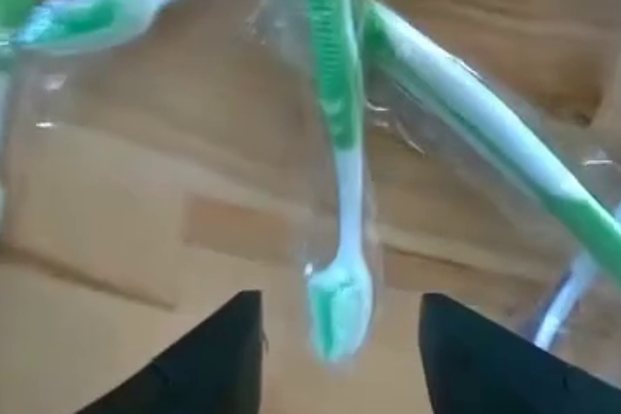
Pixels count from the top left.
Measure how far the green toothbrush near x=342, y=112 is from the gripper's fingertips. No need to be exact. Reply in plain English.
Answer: Something like 0.05 metres.
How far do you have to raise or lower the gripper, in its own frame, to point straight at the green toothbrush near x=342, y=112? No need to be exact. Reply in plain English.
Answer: Shift 0.03 metres up.
